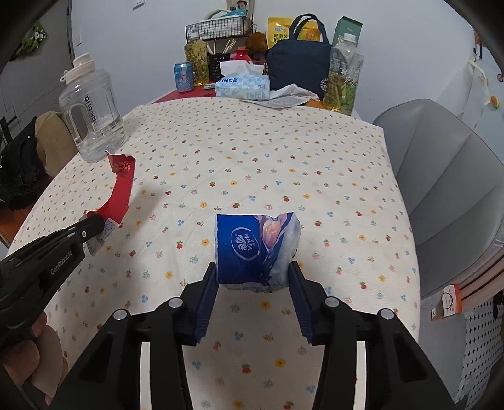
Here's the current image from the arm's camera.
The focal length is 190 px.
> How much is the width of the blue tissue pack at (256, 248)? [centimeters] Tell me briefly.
5.1 cm or so.
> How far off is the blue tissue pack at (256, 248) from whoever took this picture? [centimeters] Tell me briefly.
12.0 cm.
